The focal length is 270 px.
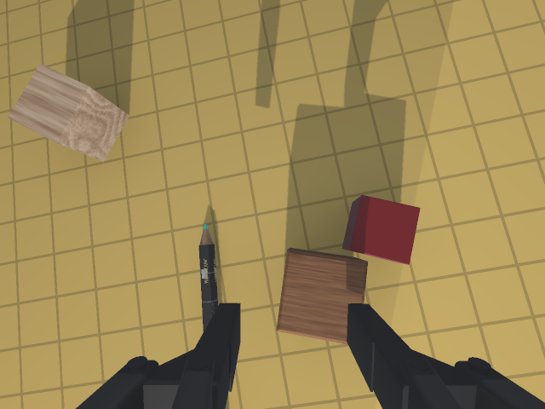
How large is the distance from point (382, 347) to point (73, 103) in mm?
181

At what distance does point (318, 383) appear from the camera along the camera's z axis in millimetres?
147

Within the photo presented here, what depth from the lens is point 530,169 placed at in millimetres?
150

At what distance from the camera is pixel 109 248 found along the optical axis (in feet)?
0.558

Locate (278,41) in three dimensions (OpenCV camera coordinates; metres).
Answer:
(0.004, -0.105, 0.176)

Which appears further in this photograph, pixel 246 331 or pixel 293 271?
pixel 246 331

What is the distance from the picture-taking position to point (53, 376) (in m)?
0.163

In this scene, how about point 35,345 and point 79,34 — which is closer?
point 35,345

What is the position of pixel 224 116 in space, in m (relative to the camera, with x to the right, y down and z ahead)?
(-0.031, -0.056, 0.174)

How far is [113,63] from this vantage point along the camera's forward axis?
0.616 ft

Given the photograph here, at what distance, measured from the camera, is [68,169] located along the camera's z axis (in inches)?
7.11

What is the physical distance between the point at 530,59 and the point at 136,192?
24.7 centimetres

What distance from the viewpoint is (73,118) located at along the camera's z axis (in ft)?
0.482

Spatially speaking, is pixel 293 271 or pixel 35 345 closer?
pixel 293 271

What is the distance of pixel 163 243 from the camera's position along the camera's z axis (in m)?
0.167

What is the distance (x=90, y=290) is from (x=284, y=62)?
0.612 ft

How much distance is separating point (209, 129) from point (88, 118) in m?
0.067
